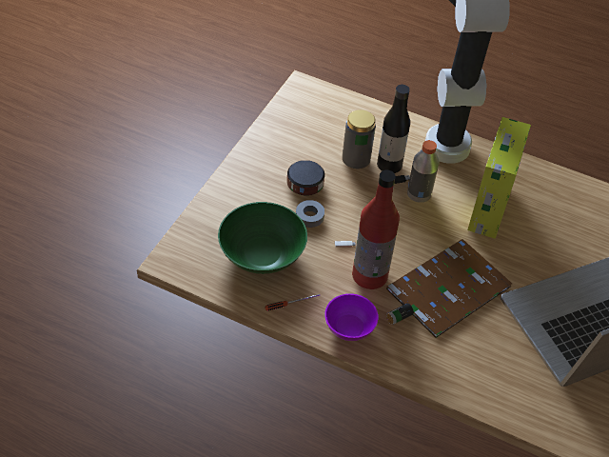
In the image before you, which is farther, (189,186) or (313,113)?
(189,186)

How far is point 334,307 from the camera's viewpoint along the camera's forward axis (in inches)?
72.01

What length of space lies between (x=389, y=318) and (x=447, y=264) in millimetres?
199

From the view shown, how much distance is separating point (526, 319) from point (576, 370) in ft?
0.583

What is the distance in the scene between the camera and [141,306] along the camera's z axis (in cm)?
267.9

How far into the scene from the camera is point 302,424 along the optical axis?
2.457 m

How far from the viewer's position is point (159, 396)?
8.165 feet

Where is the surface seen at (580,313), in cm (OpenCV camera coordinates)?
(56.6, 17.4, 186.5)

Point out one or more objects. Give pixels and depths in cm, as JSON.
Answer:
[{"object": "bowl", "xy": [351, 317], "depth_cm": 183.9}, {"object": "bottle", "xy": [423, 172], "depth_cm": 198.7}]

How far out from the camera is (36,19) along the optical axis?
3.524 metres

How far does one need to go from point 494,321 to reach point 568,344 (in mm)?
151

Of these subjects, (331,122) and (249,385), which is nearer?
(331,122)

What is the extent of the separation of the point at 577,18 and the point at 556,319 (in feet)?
7.255

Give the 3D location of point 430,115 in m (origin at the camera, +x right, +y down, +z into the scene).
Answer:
(0.454, -0.406, 3.284)

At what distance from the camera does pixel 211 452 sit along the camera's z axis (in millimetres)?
2389

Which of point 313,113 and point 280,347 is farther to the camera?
point 280,347

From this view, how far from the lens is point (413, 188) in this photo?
203.6 cm

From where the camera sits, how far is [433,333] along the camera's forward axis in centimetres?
182.7
